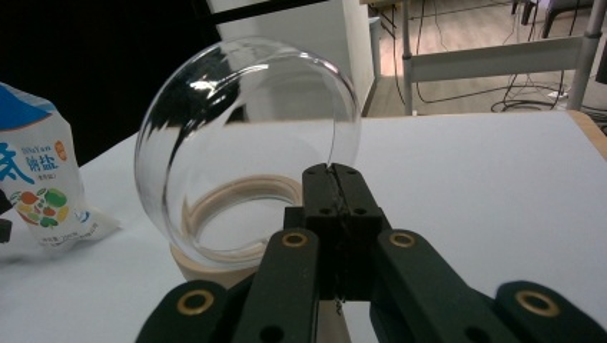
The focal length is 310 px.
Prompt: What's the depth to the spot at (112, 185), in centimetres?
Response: about 45 centimetres

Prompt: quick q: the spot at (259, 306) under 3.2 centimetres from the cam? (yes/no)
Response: no

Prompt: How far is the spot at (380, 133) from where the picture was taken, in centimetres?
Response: about 42 centimetres

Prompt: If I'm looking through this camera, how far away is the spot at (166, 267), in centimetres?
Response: about 28 centimetres

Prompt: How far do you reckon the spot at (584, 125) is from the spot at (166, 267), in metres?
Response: about 0.46 metres

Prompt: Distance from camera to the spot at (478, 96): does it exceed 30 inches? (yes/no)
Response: yes

